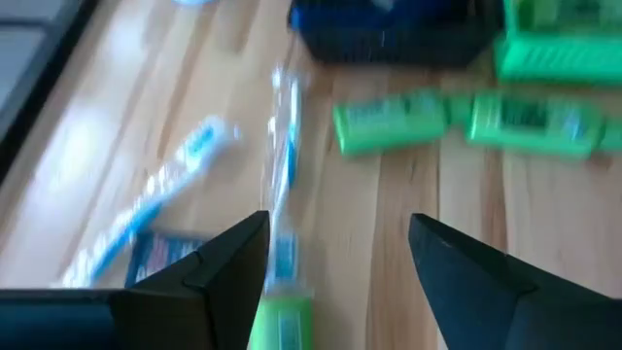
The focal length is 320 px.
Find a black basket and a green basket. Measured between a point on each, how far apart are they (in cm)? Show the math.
Black basket: at (439, 38), depth ≈ 21.9 cm
Green basket: at (560, 43), depth ≈ 20.0 cm
Offset in the image plane ≈ 7.1 cm
Depth offset = 21.9 - 20.0 = 1.9 cm
Distance = √(offset in the image plane² + depth offset²) = √(7.1² + 1.9²) = 7.3 cm
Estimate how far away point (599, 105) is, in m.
0.235
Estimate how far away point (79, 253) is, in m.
0.240
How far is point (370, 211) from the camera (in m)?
0.226
